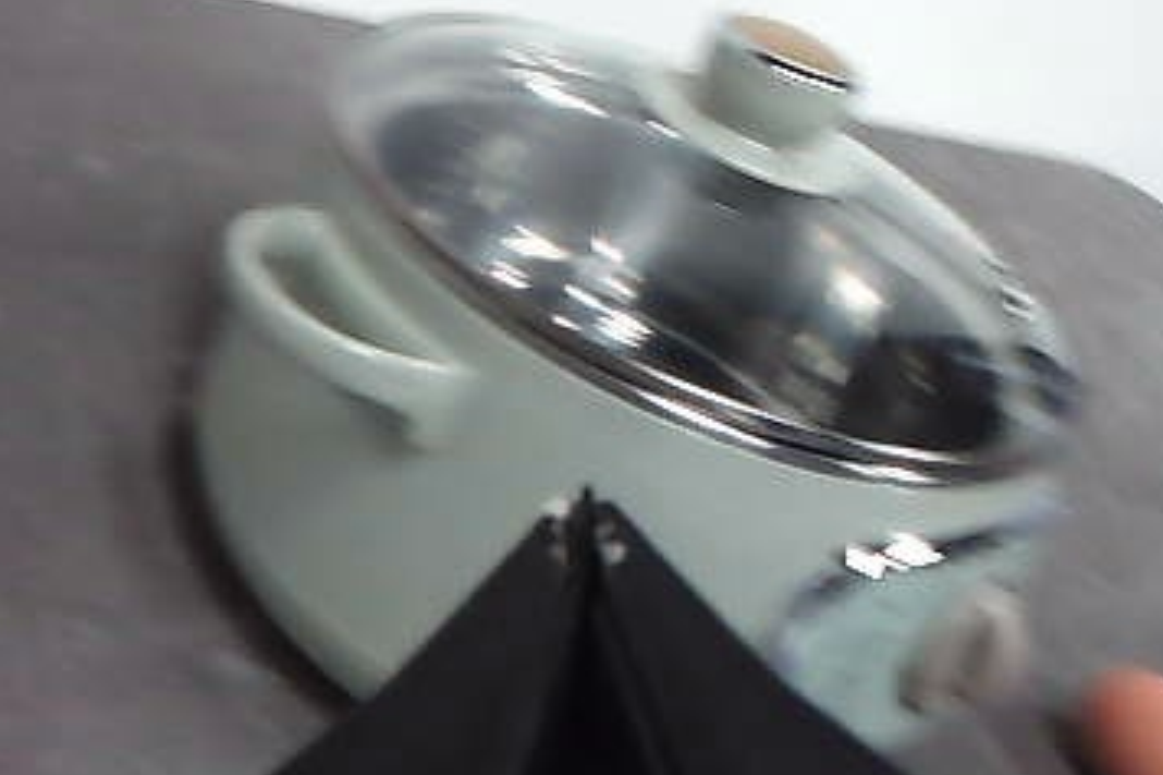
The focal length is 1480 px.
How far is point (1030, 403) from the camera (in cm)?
43.2
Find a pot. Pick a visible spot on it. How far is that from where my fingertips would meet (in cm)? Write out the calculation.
Where the fingertips would meet: at (582, 553), depth ~ 13.3 cm
Pot: at (465, 452), depth ~ 34.7 cm
Ahead = object depth - fingertip depth = 34.7 - 13.3 = 21.4 cm
Right of the fingertips ~ -2.7 cm
Down from the fingertips ~ 2.0 cm
Straight-line distance = sqrt(ahead**2 + right**2 + down**2) = sqrt(21.4**2 + (-2.7)**2 + 2.0**2) = 21.7 cm
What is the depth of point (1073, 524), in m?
0.66
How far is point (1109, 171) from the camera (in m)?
1.26
